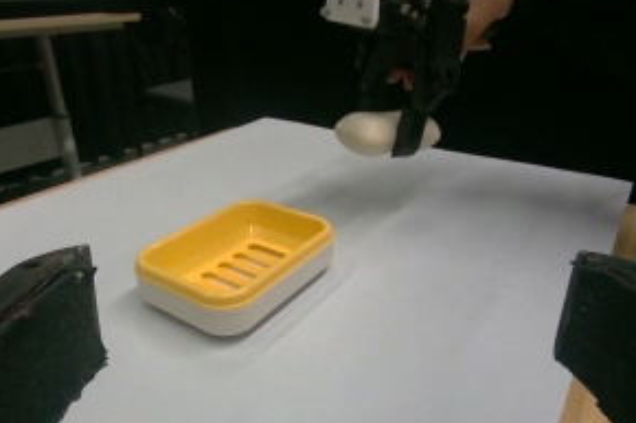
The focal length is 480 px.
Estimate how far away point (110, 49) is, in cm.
207.5
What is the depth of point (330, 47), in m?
0.997
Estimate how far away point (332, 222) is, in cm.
44.2
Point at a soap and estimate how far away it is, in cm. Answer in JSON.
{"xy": [380, 132], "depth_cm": 38.1}
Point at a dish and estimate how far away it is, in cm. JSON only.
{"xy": [235, 261], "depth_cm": 36.1}
